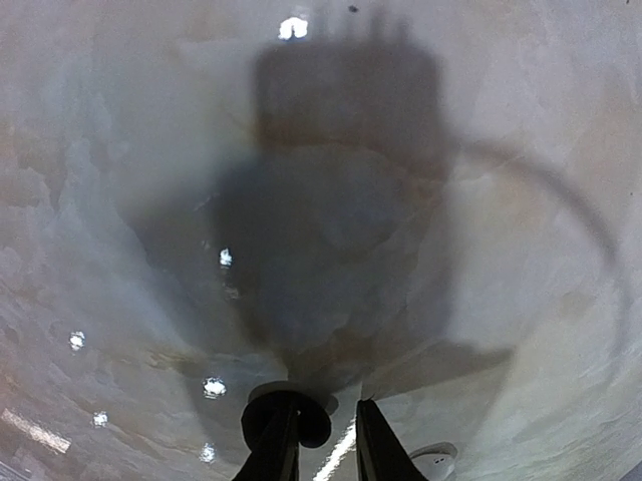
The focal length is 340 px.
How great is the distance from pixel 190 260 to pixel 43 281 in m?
0.05

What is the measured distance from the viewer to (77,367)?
0.10 m

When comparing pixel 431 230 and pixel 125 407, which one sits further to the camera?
pixel 125 407

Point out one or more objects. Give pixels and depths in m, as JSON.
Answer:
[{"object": "white earbud", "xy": [433, 459], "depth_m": 0.115}, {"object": "black earbud", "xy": [313, 419], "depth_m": 0.094}]

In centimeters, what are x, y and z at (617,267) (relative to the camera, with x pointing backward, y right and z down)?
(-7.9, 9.2, 0.9)

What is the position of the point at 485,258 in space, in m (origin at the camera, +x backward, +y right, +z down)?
(-0.076, 0.039, 0.005)

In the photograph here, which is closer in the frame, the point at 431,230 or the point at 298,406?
the point at 431,230

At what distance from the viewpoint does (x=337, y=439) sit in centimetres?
11.0

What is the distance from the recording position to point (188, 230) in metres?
0.07

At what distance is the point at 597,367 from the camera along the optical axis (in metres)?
0.10

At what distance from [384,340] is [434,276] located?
23 mm

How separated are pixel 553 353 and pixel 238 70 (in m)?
0.12

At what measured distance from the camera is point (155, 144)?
2.50 inches

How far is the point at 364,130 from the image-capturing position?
0.06 meters

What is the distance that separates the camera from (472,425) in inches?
4.31

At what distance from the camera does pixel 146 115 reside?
0.199 ft

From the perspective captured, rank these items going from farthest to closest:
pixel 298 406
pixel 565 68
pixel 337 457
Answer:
pixel 337 457
pixel 298 406
pixel 565 68

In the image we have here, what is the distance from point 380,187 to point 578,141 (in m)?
0.05
